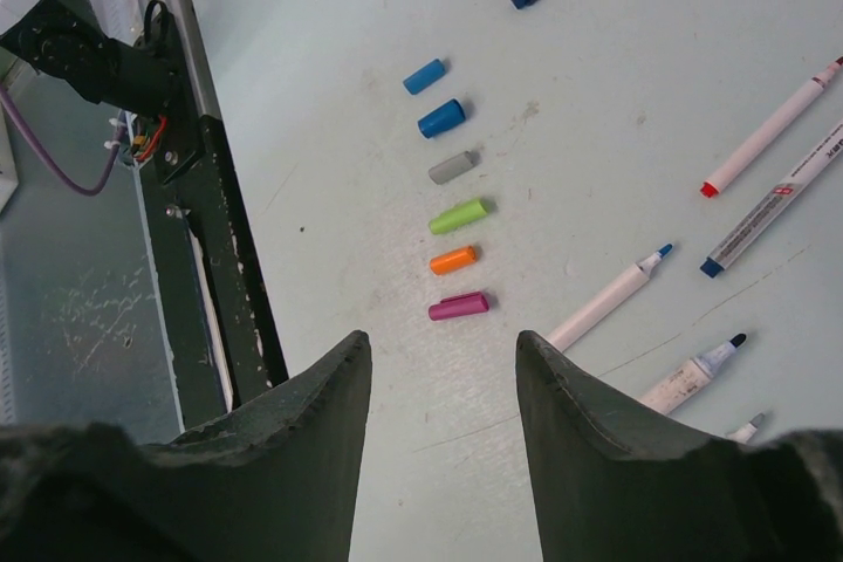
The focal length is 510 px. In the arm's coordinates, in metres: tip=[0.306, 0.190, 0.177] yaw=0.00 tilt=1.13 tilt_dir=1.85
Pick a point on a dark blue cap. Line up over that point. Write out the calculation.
Dark blue cap: at (445, 117)
Where the gripper would land: (589, 353)
Offset right in the picture ≈ -0.085 m
Offset up in the picture ≈ 0.162 m
Picture right, in the arm's axes = (cos(yaw), sin(yaw)) = (cos(0.00), sin(0.00)) = (1.000, 0.000)
Picture up, in the arm's axes = (-sin(yaw), cos(yaw)) = (0.000, 1.000)
Move = offset right × picture right + offset up × picture up = -0.085 × (1.000, 0.000) + 0.162 × (0.000, 1.000) = (-0.085, 0.162) m
Target = tip + move = (0.306, 0.190) + (-0.085, 0.162) = (0.221, 0.352) m
Length of the move = √((-0.085)² + 0.162²) = 0.183 m
Lined up before the move (within 0.02 m)? 0.183 ≥ 0.02, so no
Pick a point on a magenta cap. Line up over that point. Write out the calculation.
Magenta cap: at (463, 305)
Where the gripper would land: (589, 353)
Offset right in the picture ≈ -0.077 m
Offset up in the picture ≈ 0.033 m
Picture right, in the arm's axes = (cos(yaw), sin(yaw)) = (cos(0.00), sin(0.00)) = (1.000, 0.000)
Picture up, in the arm's axes = (-sin(yaw), cos(yaw)) = (0.000, 1.000)
Move = offset right × picture right + offset up × picture up = -0.077 × (1.000, 0.000) + 0.033 × (0.000, 1.000) = (-0.077, 0.033) m
Target = tip + move = (0.306, 0.190) + (-0.077, 0.033) = (0.229, 0.223) m
Length of the move = √((-0.077)² + 0.033²) = 0.084 m
Lined up before the move (within 0.02 m)? 0.084 ≥ 0.02, so no
